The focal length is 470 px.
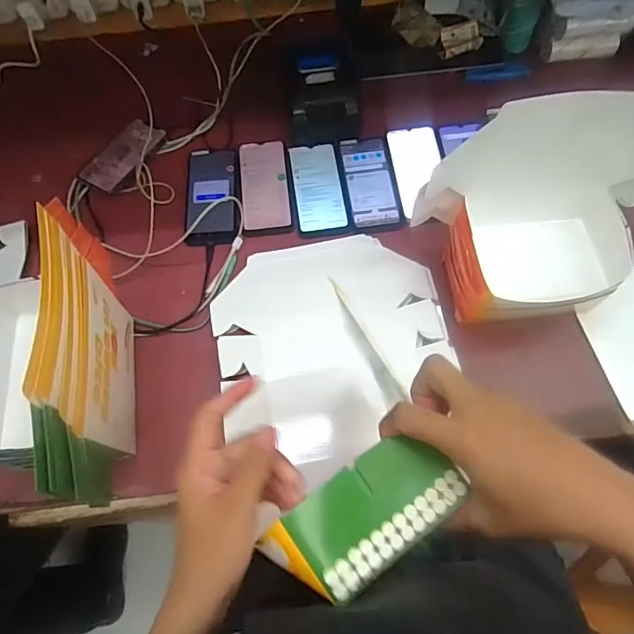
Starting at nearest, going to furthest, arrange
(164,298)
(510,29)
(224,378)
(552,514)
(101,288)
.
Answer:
1. (552,514)
2. (101,288)
3. (224,378)
4. (164,298)
5. (510,29)

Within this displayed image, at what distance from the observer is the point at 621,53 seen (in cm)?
79.3

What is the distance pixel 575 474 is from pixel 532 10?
80.8 cm

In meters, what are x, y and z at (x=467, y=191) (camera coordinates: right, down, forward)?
(0.174, -0.145, 0.545)

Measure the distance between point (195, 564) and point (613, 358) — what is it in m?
0.638

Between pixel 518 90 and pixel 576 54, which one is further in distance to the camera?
pixel 518 90

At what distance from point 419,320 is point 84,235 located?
0.410 m

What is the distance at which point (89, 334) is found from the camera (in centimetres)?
44.5

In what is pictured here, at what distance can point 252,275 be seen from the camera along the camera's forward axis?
65.4cm

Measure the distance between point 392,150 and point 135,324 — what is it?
1.505ft

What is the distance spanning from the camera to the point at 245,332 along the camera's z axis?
24.23 inches

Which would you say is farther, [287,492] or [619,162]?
[619,162]

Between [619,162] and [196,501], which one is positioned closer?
[196,501]

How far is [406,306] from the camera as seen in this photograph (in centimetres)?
63.0

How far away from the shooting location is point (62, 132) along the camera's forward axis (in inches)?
29.35

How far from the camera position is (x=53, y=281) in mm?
387

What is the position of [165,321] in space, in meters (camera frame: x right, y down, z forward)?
(-0.202, 0.006, 0.628)

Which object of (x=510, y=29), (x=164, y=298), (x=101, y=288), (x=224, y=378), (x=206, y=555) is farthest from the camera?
(x=510, y=29)

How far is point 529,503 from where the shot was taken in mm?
260

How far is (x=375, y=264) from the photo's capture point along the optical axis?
659mm

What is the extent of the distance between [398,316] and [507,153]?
233 mm

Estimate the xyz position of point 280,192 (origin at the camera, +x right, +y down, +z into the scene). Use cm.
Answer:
(-5.6, -18.7, 71.2)

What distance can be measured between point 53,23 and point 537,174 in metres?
0.779
